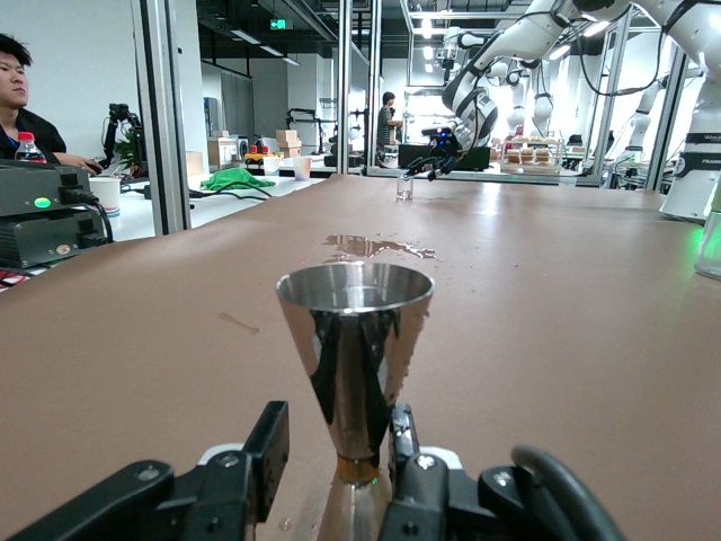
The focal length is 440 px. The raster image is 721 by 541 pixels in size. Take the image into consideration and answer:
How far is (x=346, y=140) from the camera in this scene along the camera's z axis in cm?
176.5

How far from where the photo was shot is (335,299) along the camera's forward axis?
0.146m

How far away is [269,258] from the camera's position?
587 mm

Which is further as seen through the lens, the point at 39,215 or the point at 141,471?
the point at 39,215

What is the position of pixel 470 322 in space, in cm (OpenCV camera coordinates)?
(9.8, 4.4, 40.4)

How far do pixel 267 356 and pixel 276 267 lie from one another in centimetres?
23.2

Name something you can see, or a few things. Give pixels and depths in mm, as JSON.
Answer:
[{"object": "metal cup", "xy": [355, 361], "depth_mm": 116}]

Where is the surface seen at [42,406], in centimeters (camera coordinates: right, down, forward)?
(-19.7, 8.0, 26.5)

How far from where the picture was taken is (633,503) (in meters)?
0.206

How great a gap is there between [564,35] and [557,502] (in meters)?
1.246

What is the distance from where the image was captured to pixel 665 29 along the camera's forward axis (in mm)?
934

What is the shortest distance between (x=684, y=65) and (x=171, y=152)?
1672mm

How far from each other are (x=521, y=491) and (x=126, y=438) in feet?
0.716

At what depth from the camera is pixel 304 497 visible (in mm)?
204

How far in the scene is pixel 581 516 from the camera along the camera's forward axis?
0.088 metres

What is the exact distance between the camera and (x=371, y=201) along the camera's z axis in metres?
1.131

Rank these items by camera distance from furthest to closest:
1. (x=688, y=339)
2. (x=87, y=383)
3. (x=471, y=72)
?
(x=471, y=72), (x=688, y=339), (x=87, y=383)

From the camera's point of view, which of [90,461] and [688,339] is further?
[688,339]
